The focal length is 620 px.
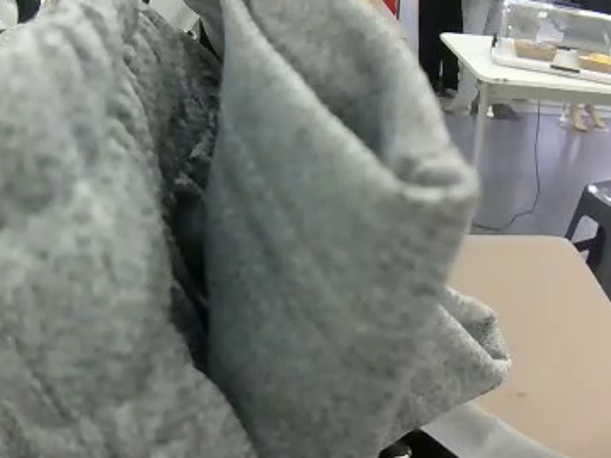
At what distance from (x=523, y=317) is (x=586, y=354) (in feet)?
0.302

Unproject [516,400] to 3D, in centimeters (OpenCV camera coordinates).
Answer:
(21.0, 17.0, 57.1)

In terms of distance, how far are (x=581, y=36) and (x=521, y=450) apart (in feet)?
5.437

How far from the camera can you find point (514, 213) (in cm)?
279.5

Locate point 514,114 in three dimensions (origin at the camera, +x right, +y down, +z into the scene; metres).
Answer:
(1.471, -0.770, 4.091)

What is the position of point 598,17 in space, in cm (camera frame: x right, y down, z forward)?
(93.9, -64.1, 171.8)

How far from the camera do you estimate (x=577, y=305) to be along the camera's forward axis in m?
0.707

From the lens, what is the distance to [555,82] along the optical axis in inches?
65.42

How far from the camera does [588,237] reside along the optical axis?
2.384 meters

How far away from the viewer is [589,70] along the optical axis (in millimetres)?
1728

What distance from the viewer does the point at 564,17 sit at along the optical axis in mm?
1769

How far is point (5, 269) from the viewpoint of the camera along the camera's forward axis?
0.208 feet

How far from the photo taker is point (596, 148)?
357.6 cm

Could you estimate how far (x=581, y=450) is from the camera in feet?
1.671
